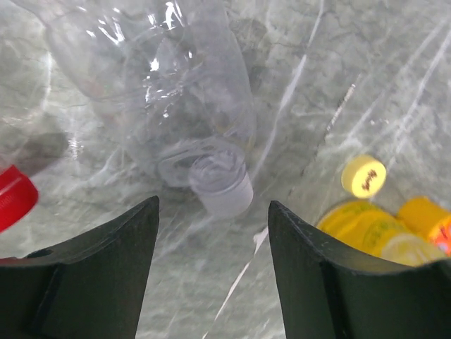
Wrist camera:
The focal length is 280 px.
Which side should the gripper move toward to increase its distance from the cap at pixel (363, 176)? left
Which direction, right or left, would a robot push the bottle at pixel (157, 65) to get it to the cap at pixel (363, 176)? right
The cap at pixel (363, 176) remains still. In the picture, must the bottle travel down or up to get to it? down
